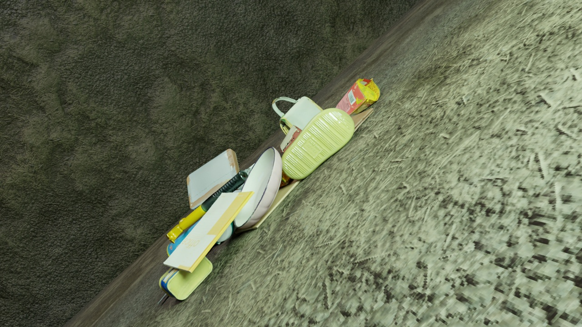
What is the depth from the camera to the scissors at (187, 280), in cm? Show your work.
Edge pixels: (167, 295), (205, 257)
True size across the line of sight ≈ 13.7 cm
Size in the image = √((205 − 167)² + (295 − 257)²) = 54 px
Focal length ≈ 420 px
Depth = focal length × true size ÷ size in the image = 420 × 13.7 ÷ 54 = 106.6 cm
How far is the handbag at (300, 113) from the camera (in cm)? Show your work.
Edge pixels: (273, 109), (322, 109)
True size across the line of sight ≈ 16.6 cm
Size in the image = 322 − 273 = 49 px
Depth = focal length × true size ÷ size in the image = 420 × 16.6 ÷ 49 = 142.3 cm
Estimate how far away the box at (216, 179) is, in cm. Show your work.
Edge pixels: (188, 195), (236, 155)
True size across the line of sight ≈ 18.6 cm
Size in the image = √((236 − 188)² + (195 − 155)²) = 62 px
Depth = focal length × true size ÷ size in the image = 420 × 18.6 ÷ 62 = 126.0 cm
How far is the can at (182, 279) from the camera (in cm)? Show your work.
Edge pixels: (167, 295), (205, 257)
True size across the line of sight ≈ 11.3 cm
Size in the image = √((205 − 167)² + (295 − 257)²) = 54 px
Depth = focal length × true size ÷ size in the image = 420 × 11.3 ÷ 54 = 87.9 cm
